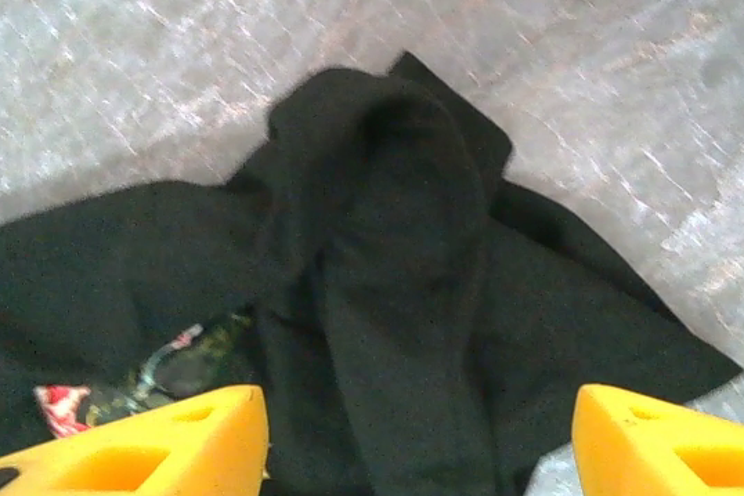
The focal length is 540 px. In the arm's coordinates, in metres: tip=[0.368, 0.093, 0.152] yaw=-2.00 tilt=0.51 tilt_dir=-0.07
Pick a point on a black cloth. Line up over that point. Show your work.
Black cloth: pixel (437, 308)
Spot straight below the gripper: (475, 311)
Gap right in the image ≈ -0.013 m
Gap up in the image ≈ 0.000 m
Image right, in the arm's axes = (cos(yaw), sin(yaw)) = (cos(-2.00), sin(-2.00)) = (-0.416, -0.909)
Image up, in the arm's axes = (-sin(yaw), cos(yaw)) = (0.909, -0.416)
Move = gap right × image right + gap up × image up = -0.013 × (-0.416, -0.909) + 0.000 × (0.909, -0.416) = (0.005, 0.012) m
New position = tip + move = (0.368, 0.093) + (0.005, 0.012) = (0.373, 0.105) m
Length of the move = √(0.005² + 0.012²) = 0.013 m
Lined up before moving (within 0.02 m)? 0.013 < 0.02, so yes
